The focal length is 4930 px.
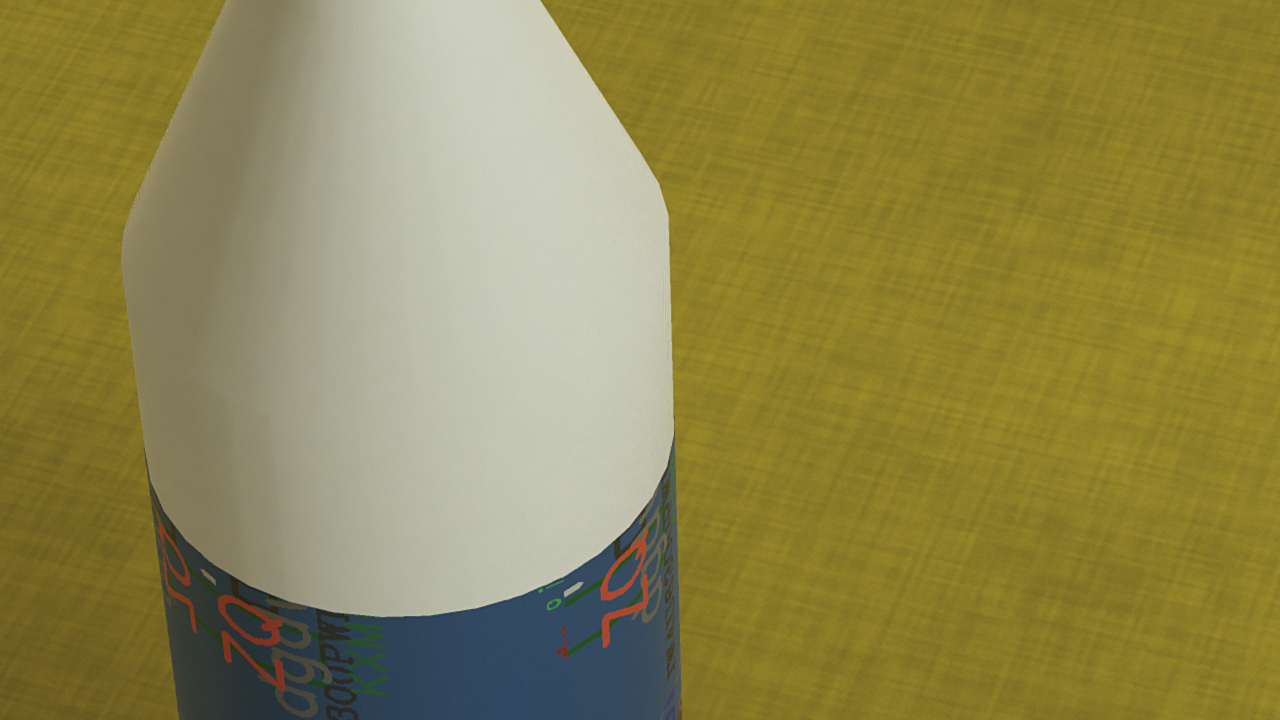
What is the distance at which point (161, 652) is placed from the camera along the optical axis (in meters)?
0.882

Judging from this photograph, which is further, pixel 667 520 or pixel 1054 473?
pixel 1054 473

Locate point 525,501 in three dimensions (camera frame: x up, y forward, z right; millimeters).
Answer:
(-19, 671, -16)

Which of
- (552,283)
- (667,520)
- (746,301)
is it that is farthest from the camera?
(746,301)

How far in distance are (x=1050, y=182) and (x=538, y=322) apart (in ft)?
1.077

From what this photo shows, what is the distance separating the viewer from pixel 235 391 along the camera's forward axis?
2.162ft

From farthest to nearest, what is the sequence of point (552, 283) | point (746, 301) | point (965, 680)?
point (746, 301) → point (965, 680) → point (552, 283)

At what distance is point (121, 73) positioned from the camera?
1.000 metres

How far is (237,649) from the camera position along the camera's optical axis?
697 millimetres

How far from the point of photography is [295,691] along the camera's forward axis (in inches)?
27.36

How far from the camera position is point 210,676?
0.708 metres

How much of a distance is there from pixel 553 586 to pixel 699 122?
312 millimetres

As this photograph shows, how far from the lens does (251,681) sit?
699 millimetres

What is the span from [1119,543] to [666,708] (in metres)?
0.187

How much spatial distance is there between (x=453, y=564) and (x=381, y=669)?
23mm

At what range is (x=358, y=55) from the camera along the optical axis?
2.091 ft

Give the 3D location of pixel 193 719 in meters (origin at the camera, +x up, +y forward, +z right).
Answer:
(-0.053, 0.723, -0.066)

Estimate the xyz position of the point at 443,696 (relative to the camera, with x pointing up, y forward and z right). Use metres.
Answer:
(-0.047, 0.691, -0.028)

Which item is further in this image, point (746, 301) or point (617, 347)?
point (746, 301)

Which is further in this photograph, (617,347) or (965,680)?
(965,680)

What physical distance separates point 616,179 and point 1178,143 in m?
0.328

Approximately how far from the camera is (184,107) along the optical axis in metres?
0.665

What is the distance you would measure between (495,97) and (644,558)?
85 millimetres
